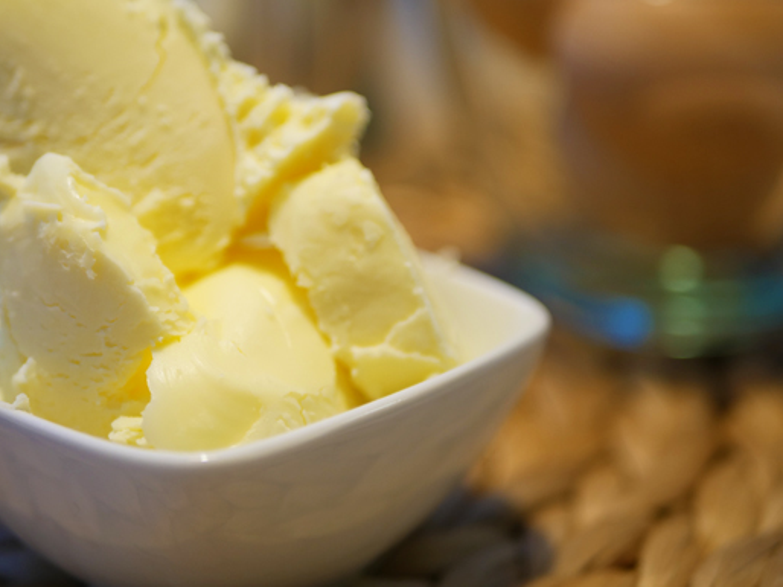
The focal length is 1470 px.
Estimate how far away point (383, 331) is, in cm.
21.7
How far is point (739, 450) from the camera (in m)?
0.273
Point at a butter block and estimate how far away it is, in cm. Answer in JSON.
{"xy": [99, 92], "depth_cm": 22.7}
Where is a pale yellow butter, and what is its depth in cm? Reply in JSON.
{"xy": [168, 218], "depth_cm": 22.4}
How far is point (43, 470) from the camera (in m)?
0.202
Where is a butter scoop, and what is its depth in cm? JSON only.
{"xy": [76, 298], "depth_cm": 20.8}
